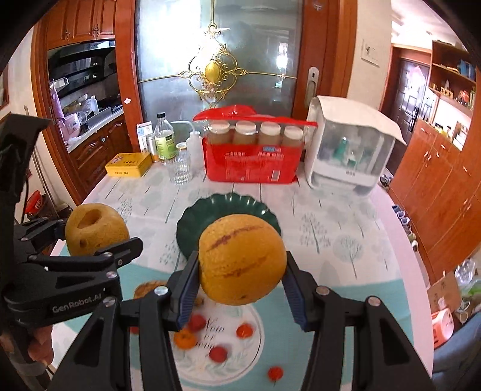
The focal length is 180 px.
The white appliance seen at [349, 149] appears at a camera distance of 46.1 cm.
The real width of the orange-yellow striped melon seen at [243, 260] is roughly 5.0 cm.
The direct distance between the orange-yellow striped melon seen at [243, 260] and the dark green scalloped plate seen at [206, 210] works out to 39.1 cm.
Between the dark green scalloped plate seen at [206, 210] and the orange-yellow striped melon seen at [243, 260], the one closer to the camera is the orange-yellow striped melon.
